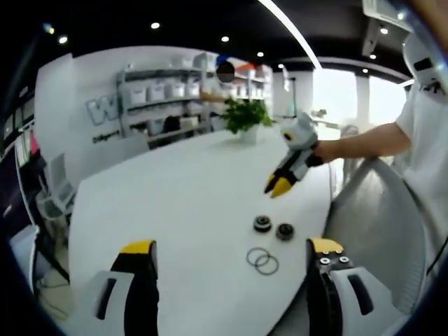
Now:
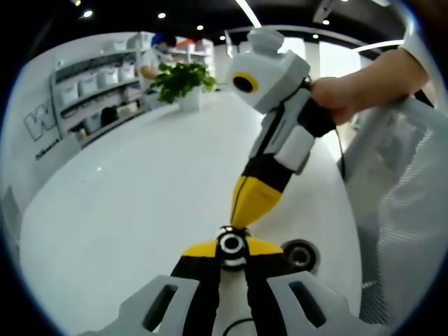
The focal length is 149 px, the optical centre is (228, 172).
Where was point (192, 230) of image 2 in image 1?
[245, 213]
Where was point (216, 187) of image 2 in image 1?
[260, 199]
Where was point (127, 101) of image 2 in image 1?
[189, 114]
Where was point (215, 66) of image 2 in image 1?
[273, 93]
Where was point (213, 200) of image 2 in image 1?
[257, 204]
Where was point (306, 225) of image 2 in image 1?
[296, 222]
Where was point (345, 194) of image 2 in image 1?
[325, 216]
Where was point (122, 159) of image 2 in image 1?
[200, 171]
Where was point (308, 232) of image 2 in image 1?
[295, 225]
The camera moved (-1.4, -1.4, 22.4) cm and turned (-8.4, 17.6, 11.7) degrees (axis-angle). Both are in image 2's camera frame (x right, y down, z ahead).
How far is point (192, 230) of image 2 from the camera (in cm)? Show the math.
Match in image 1: (245, 213)
Lens distortion: too large to triangulate
Depth by eye: about 15.7 cm
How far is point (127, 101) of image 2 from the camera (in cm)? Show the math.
Match in image 1: (189, 114)
Lens distortion: too large to triangulate
Depth by eye: about 202.4 cm
